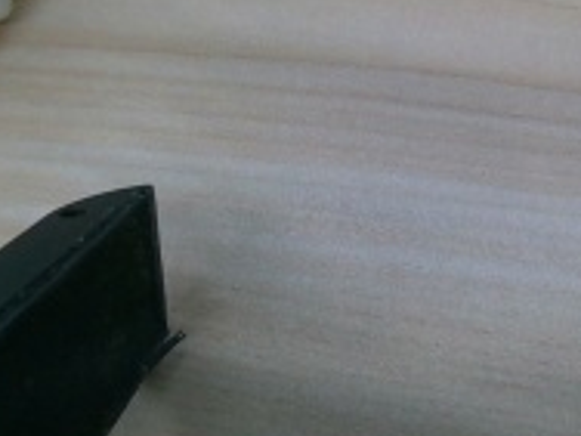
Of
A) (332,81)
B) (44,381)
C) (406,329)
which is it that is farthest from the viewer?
(332,81)

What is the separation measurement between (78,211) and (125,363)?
0.066 feet

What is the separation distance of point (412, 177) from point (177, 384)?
64mm

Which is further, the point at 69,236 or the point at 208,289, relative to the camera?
the point at 208,289

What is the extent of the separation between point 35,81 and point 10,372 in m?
0.123

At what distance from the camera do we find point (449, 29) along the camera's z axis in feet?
0.521

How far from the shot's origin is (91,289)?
83 mm

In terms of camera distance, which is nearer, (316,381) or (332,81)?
(316,381)

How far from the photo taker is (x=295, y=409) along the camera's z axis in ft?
0.449

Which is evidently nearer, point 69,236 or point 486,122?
point 69,236

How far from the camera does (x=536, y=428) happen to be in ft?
0.411

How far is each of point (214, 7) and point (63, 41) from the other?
0.039 m

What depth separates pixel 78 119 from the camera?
17.1 cm

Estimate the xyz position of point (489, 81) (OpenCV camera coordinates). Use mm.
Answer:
(47, -32, 152)

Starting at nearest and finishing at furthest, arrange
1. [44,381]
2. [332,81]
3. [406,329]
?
[44,381] < [406,329] < [332,81]

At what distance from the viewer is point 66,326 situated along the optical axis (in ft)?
0.258

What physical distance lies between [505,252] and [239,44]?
0.083 metres

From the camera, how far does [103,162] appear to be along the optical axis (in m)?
0.166

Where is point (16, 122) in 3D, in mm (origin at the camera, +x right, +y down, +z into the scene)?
(-64, -24, 174)

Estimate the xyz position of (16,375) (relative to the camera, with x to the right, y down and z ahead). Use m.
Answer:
(-0.025, 0.015, 0.071)

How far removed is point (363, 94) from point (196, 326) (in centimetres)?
6.3

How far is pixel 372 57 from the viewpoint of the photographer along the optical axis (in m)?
0.160

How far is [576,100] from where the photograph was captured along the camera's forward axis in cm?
14.5
